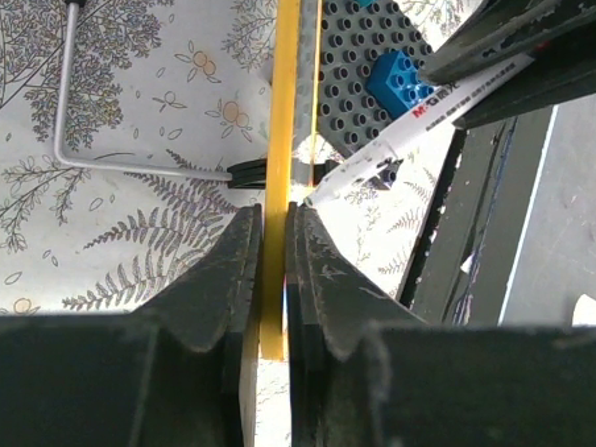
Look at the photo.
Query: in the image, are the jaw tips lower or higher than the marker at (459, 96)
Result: Lower.
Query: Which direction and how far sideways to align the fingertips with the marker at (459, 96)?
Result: 5.0 cm to the right.
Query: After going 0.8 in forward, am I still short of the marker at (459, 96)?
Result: Yes.
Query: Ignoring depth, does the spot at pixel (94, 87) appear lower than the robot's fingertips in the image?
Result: No.
